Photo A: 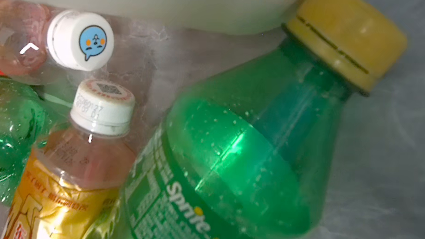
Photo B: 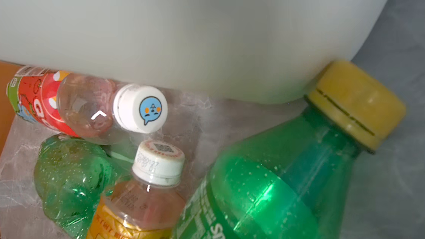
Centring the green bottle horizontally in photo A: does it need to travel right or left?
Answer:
right
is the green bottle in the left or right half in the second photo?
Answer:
left
